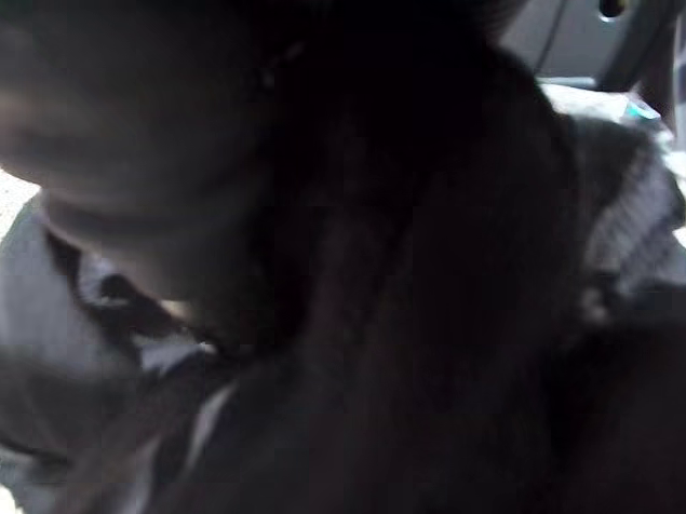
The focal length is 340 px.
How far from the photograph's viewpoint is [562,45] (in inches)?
8.80

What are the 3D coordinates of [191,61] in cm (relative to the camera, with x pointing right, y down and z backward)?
(-2.3, -3.0, -5.2)

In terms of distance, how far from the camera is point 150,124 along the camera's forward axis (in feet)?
0.181

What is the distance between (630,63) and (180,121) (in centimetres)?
27.9

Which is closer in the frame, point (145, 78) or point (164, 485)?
point (145, 78)

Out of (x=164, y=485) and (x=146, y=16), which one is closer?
(x=146, y=16)

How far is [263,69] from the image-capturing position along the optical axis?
6.3 cm

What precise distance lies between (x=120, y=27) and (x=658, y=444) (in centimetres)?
11.0

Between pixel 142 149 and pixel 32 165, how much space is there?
0.063 feet

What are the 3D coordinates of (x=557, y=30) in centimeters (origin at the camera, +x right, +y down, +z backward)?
(13.0, -13.7, -21.9)

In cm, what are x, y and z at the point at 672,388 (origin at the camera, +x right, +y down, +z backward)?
(6.4, 2.6, -6.7)

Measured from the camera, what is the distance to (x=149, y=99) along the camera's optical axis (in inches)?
2.06

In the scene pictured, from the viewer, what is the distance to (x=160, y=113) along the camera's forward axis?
2.15 inches

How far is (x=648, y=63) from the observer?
0.729 feet

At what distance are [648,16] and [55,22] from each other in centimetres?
28.7

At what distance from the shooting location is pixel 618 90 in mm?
232

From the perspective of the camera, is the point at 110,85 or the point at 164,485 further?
the point at 164,485

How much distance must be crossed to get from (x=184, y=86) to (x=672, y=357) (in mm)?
105

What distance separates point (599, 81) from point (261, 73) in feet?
0.839

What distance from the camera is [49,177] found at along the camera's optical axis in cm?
5.9

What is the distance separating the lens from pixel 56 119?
52 millimetres
